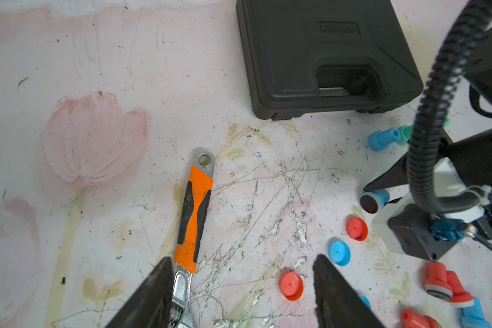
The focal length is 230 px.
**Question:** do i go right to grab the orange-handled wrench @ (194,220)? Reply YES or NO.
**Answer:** NO

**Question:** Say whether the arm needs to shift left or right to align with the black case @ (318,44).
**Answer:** right

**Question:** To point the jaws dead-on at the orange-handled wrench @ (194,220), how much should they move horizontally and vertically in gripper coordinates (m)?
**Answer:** left: 0.053 m, then down: 0.096 m

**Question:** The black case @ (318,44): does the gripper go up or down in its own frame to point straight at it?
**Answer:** up

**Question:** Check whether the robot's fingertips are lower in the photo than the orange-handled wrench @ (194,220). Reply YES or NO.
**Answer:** YES

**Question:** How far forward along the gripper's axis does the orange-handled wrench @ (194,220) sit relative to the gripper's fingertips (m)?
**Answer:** approximately 0.121 m

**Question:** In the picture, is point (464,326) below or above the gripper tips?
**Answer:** below

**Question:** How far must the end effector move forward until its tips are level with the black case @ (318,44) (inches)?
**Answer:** approximately 9.7 in

